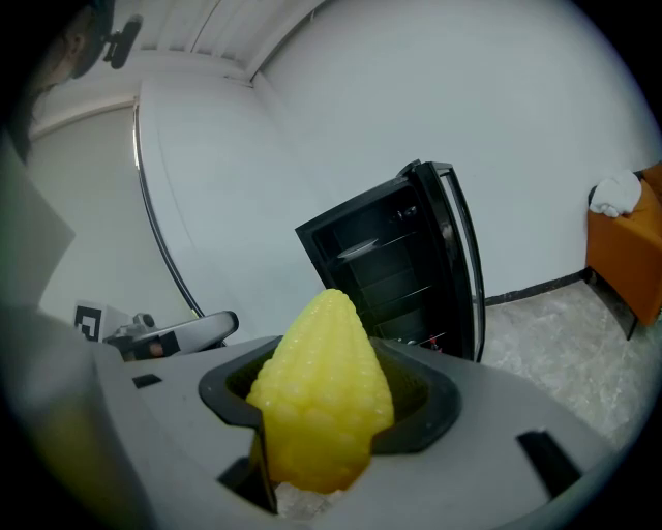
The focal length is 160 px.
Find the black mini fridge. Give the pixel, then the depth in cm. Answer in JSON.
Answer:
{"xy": [398, 271], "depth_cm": 72.4}

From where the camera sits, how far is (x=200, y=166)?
570 mm

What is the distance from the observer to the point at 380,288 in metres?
0.76

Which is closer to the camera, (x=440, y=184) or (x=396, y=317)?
(x=440, y=184)

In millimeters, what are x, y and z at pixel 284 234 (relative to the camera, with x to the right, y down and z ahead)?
(-275, -165, 882)

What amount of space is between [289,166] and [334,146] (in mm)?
360

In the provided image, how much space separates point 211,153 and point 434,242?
3.637ft

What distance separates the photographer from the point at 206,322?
12.4cm

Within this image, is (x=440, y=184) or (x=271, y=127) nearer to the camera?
(x=440, y=184)

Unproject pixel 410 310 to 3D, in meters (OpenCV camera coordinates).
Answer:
(0.404, 0.245, 0.744)

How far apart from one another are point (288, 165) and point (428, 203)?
3.466 ft

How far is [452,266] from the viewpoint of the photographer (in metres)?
0.37

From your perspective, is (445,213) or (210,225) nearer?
(445,213)

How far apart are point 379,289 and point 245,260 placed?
26.23 inches

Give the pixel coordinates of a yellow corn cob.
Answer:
(322, 392)

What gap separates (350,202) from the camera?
1.317 ft

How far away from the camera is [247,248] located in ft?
2.30

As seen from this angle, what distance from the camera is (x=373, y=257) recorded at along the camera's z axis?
0.73 m

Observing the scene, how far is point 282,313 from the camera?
29.93 inches
